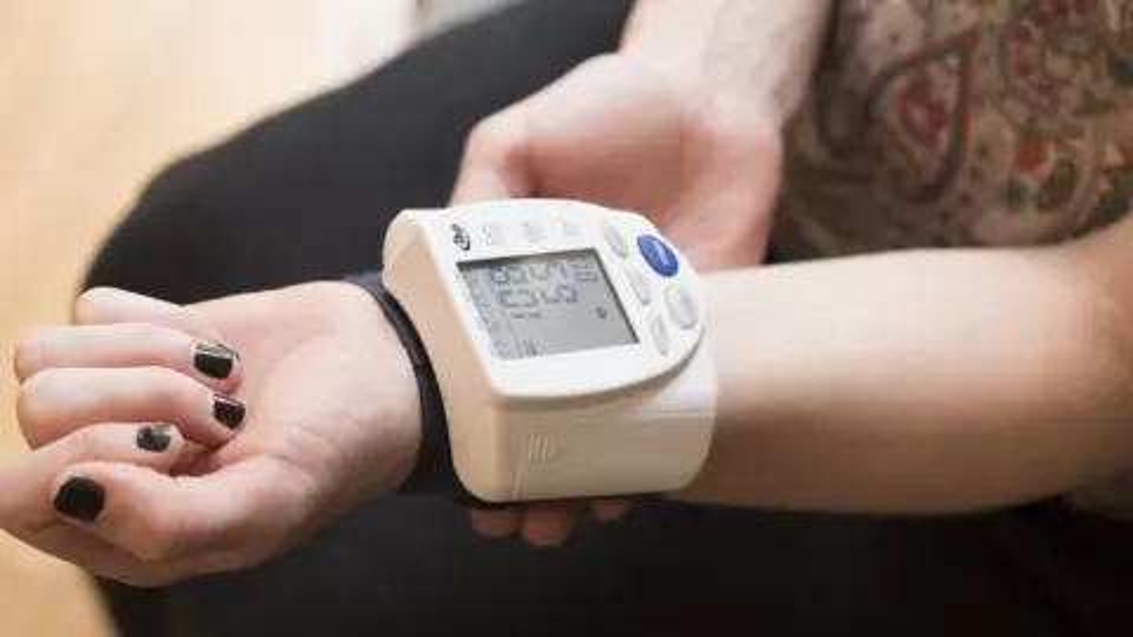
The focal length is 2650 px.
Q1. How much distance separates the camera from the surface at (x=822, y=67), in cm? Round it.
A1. 78 cm.

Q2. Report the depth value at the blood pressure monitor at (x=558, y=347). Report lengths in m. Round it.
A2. 0.61 m.

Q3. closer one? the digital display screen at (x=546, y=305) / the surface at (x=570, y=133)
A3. The digital display screen at (x=546, y=305).

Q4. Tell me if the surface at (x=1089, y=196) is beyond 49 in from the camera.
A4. No.

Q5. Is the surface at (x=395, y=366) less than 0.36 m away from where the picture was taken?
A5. No.

